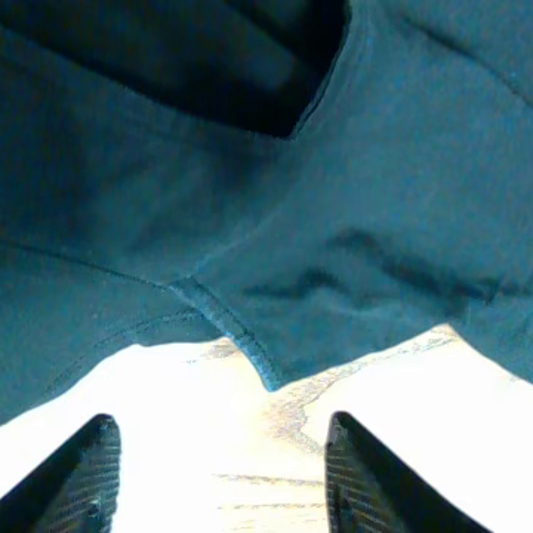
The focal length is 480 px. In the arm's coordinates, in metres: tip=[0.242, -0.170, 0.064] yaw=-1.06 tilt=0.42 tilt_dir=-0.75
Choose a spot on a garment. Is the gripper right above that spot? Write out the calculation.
Garment: pixel (8, 221)
Going straight down, the gripper lands at: (126, 302)
Error right in the image ≈ -0.033 m
Error up in the image ≈ 0.030 m
Image right, in the arm's axes = (cos(yaw), sin(yaw)) = (cos(-1.06), sin(-1.06)) = (0.489, -0.872)
Image up, in the arm's axes = (-sin(yaw), cos(yaw)) = (0.872, 0.489)
Move = error right × image right + error up × image up = -0.033 × (0.489, -0.872) + 0.030 × (0.872, 0.489) = (0.010, 0.043) m
Target = tip + move = (0.242, -0.170) + (0.010, 0.043) = (0.252, -0.127) m
Length of the move = √(0.010² + 0.043²) = 0.044 m
Lined up (within 0.02 m)? 0.044 ≥ 0.02, so no
